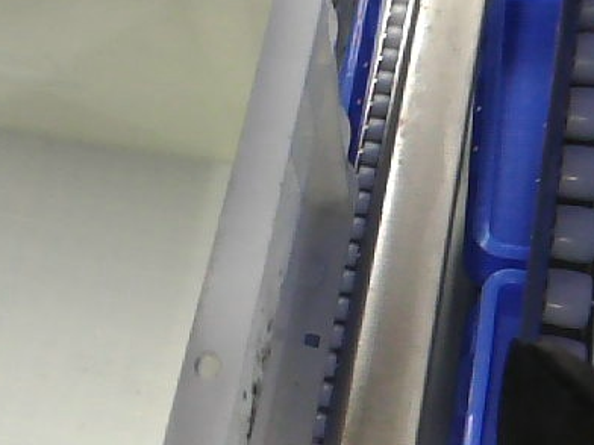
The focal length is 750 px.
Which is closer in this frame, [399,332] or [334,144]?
[334,144]

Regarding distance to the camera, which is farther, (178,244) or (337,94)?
(178,244)

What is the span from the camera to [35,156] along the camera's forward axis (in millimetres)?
447

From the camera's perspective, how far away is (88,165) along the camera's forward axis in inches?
17.32

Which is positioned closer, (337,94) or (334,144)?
(337,94)

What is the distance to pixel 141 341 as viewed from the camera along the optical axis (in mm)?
400

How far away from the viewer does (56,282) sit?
1.372 feet

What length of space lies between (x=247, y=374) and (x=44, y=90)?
0.255m

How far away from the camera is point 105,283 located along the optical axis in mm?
414

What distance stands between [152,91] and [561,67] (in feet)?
0.788

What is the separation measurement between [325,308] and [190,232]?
8.8cm

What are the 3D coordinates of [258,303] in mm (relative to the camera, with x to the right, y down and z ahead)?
(-10, 21, 191)

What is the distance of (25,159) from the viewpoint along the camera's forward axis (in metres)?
0.447

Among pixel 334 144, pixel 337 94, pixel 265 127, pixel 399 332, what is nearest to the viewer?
pixel 265 127

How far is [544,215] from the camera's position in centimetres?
41.5

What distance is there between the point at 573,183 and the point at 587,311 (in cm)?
6.9

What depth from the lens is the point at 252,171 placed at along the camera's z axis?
0.651ft

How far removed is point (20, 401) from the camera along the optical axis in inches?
15.65

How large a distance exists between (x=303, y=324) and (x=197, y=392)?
0.703ft

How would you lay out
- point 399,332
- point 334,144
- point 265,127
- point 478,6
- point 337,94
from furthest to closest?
point 478,6, point 399,332, point 334,144, point 337,94, point 265,127

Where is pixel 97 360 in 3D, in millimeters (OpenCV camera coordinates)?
(-107, 75, 400)

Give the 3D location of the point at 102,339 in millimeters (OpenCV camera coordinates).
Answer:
(-105, 64, 404)

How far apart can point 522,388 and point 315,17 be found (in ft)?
0.423
